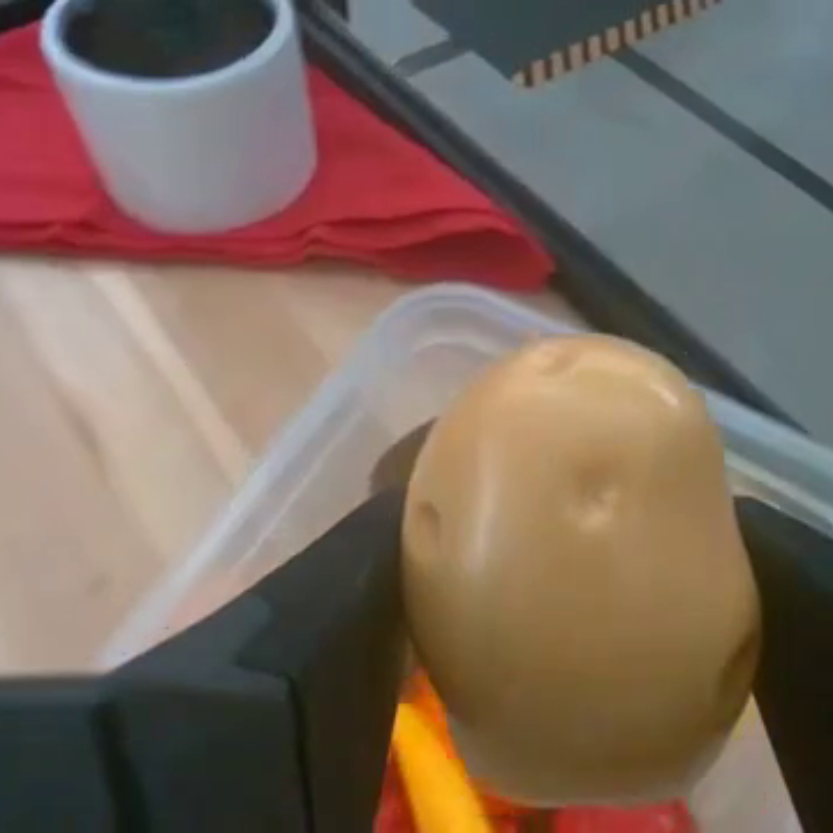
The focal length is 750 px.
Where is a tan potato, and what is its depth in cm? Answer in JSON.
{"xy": [581, 598], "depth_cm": 8.0}
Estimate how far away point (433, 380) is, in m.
0.26
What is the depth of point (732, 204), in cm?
163.5
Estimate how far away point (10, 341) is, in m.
0.30
